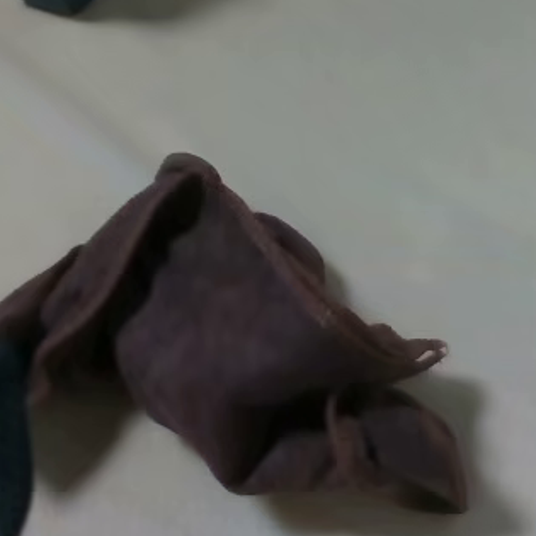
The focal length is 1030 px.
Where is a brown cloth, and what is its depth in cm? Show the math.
Position in the image: (193, 298)
Edges: (75, 248), (417, 507)
Span in pixels = √((417 - 75)² + (507 - 248)²) = 429 px
True span ≈ 16.0 cm
Depth = focal length × true span / span in pixels = 1030 × 16.0 / 429 = 38.4 cm
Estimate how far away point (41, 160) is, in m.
0.47
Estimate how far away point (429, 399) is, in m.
0.41
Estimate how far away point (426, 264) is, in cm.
44.6
